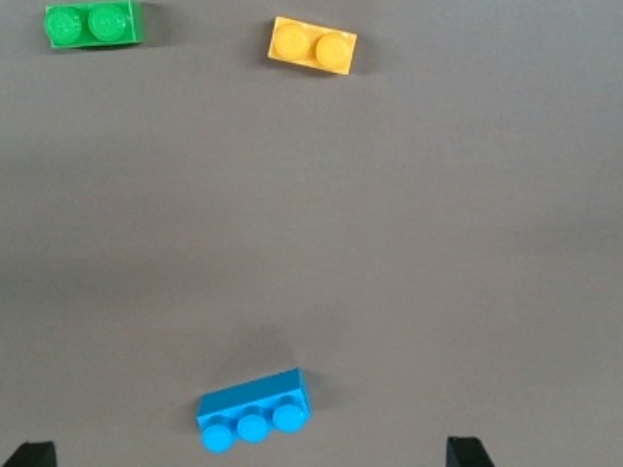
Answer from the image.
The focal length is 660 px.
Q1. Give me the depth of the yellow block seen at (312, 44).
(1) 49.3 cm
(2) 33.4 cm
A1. 1

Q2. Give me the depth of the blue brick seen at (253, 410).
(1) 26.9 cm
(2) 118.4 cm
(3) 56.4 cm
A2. 3

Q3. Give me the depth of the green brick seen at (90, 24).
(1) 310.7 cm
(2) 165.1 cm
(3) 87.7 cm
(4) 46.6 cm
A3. 4

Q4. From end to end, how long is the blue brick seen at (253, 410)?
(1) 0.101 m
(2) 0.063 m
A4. 1

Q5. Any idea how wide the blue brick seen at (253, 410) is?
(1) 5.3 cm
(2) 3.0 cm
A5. 1

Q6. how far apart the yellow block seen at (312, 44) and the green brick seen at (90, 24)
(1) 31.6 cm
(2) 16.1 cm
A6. 2

